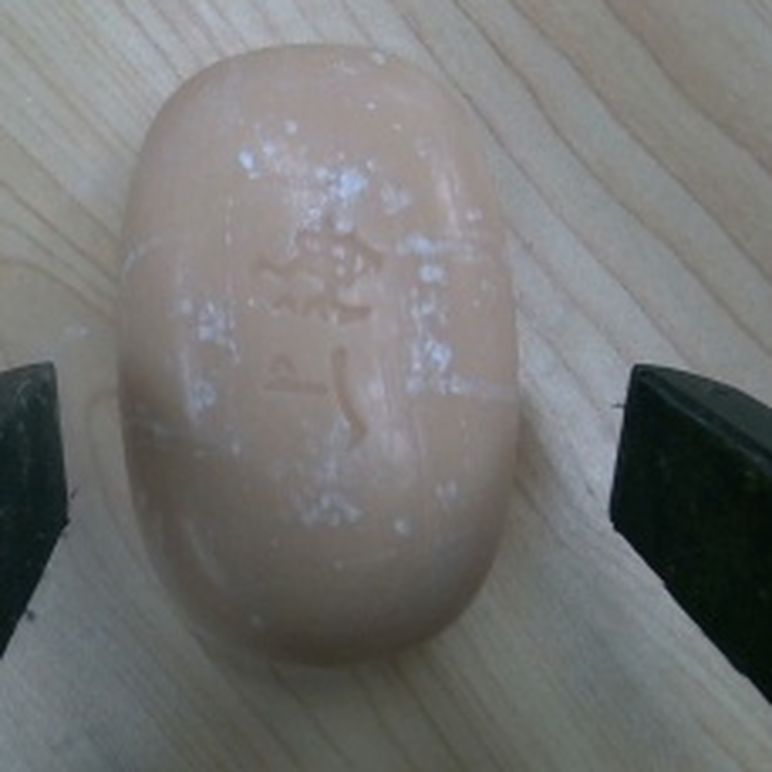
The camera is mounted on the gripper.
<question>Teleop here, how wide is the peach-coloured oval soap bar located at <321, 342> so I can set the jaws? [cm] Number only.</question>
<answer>5.5</answer>
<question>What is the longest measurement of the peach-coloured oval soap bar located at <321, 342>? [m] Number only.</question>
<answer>0.088</answer>
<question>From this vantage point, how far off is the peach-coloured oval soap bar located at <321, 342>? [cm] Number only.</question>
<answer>9.7</answer>
